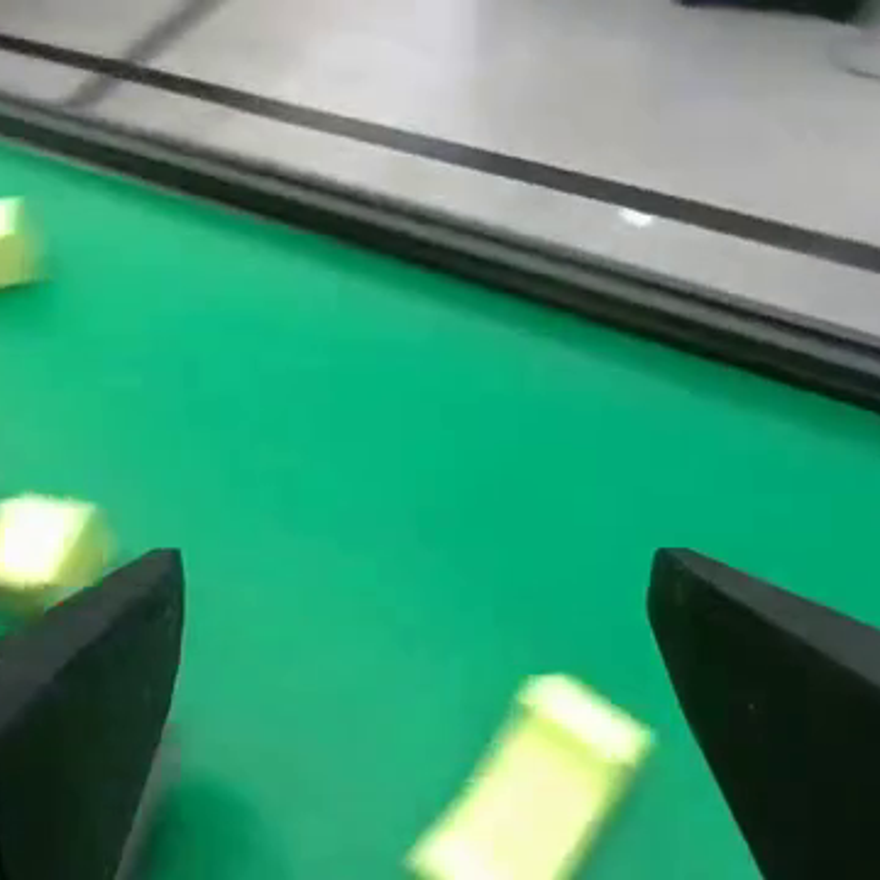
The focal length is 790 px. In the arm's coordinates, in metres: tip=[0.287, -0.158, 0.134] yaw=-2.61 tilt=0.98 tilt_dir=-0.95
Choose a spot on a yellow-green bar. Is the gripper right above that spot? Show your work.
Yellow-green bar: pixel (529, 783)
Where the gripper would land: (449, 797)
Gap right in the image ≈ 0.022 m
Gap up in the image ≈ 0.000 m
Image right, in the arm's axes = (cos(yaw), sin(yaw)) = (cos(-2.61), sin(-2.61)) = (-0.862, -0.507)
Image up, in the arm's axes = (-sin(yaw), cos(yaw)) = (0.507, -0.862)
Move = gap right × image right + gap up × image up = 0.022 × (-0.862, -0.507) + 0.000 × (0.507, -0.862) = (-0.019, -0.011) m
New position = tip + move = (0.287, -0.158) + (-0.019, -0.011) = (0.268, -0.169) m
Length of the move = √((-0.019)² + (-0.011)²) = 0.022 m
Lined up (within 0.02 m)? 0.022 ≥ 0.02, so no
